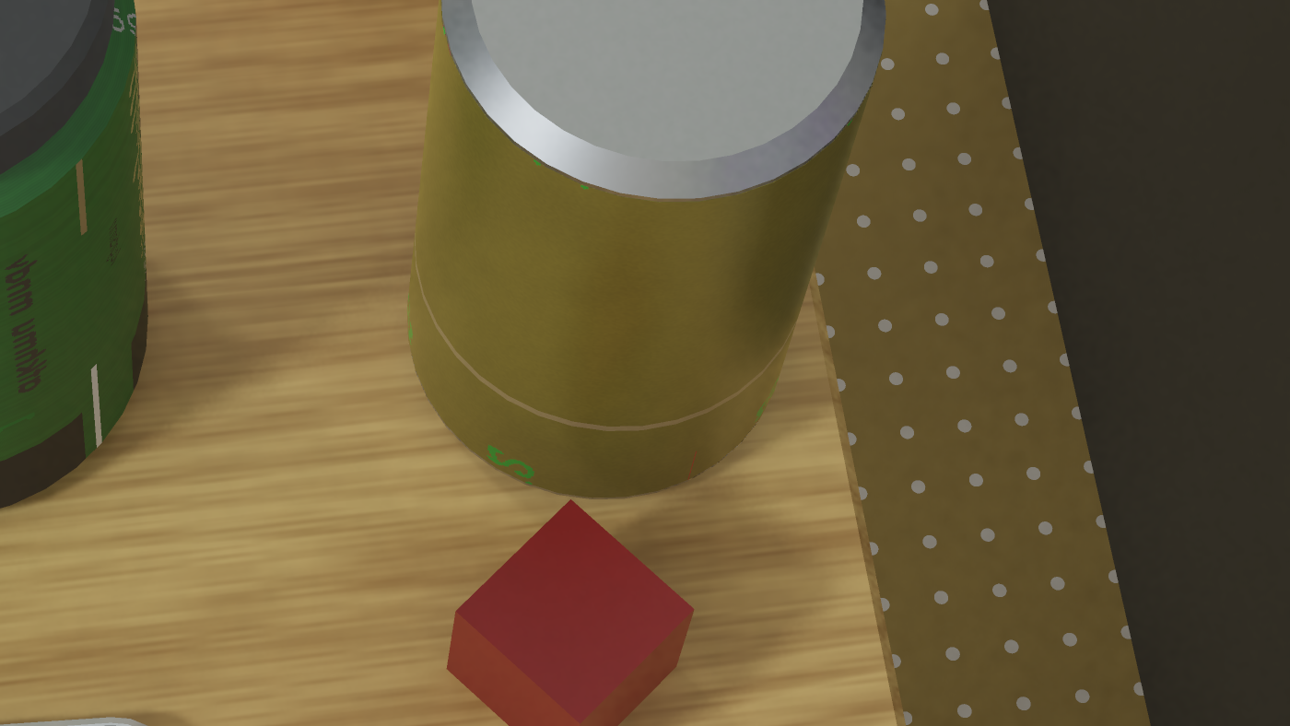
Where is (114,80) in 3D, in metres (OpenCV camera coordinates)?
(-0.077, -0.041, 0.564)

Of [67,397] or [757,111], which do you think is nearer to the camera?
[757,111]

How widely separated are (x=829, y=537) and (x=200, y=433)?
0.11 meters

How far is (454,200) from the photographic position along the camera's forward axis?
1.952ft

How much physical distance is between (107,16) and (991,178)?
1176 mm

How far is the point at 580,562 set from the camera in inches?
24.84

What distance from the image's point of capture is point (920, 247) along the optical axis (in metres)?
1.69

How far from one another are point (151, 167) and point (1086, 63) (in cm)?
95.4

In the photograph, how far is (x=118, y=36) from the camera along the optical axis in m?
0.57

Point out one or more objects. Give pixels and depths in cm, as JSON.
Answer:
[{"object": "can", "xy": [625, 224], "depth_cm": 56.6}]

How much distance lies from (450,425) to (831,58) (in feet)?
0.41

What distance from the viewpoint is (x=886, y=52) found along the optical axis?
1.73 meters

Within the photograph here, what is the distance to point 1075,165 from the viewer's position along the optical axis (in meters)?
1.63

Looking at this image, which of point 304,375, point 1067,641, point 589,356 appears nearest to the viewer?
point 589,356

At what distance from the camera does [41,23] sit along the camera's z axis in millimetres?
546

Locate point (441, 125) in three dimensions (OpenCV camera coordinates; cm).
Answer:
(-3.1, -3.6, 58.6)

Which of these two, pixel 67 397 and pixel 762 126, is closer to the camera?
pixel 762 126

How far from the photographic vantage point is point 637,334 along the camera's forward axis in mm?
600
